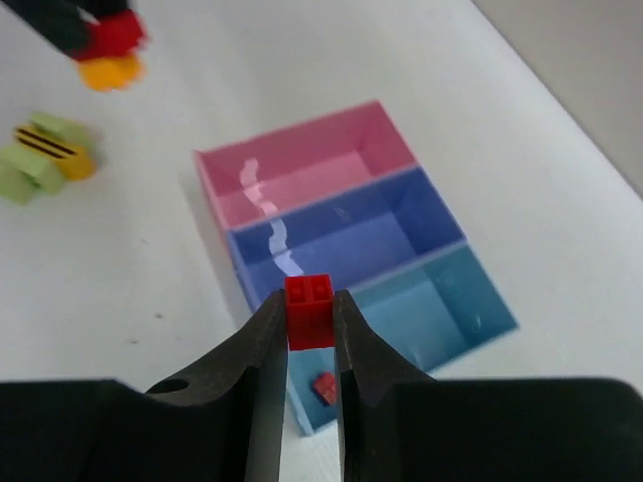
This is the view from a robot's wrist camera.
Prompt: In this picture, how far from the camera is point (635, 363)? I need it in m.
Response: It's about 0.380 m away.

Prompt: What depth does the camera see point (122, 373) at? I need it in m.
Response: 0.335 m from the camera.

Prompt: For this photo, is point (569, 48) or point (456, 10) closer to the camera?
Response: Pretty sure it's point (569, 48).

Prompt: What's the distance from my viewpoint to point (135, 221)? I need it in m.
Response: I'd say 0.390 m.

Prompt: If I'm looking through this camera, how far away is point (370, 194)? I need it in m.
Response: Maybe 0.362 m.

Prompt: Could you check if point (403, 163) is closer to the camera than 0.18 m? True or false?
Response: false

